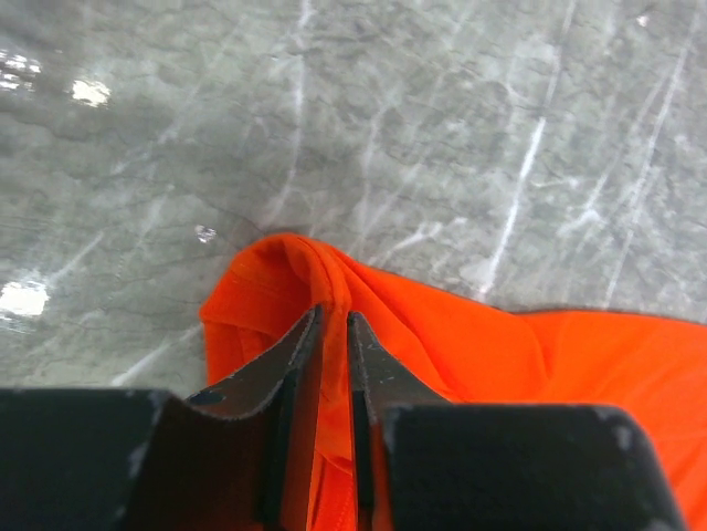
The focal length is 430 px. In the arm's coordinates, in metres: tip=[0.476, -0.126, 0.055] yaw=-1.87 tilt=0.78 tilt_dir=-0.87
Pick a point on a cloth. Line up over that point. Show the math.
Cloth: at (482, 354)
Where the gripper would land: (308, 299)
Offset right in the image ≈ 0.098 m
Offset up in the image ≈ -0.045 m
Image right, in the arm's axes = (cos(yaw), sin(yaw)) = (cos(-1.87), sin(-1.87)) = (-0.295, -0.956)
Image up, in the arm's axes = (-sin(yaw), cos(yaw)) = (0.956, -0.295)
Move = offset right · image right + offset up · image up = 0.098 · (-0.295, -0.956) + (-0.045) · (0.956, -0.295) = (-0.072, -0.080) m
Target = tip + move = (0.476, -0.126) + (-0.072, -0.080) = (0.404, -0.206) m
Length of the move = √((-0.072)² + (-0.080)²) = 0.108 m
Already lined up (within 0.02 m)? 0.108 ≥ 0.02, so no
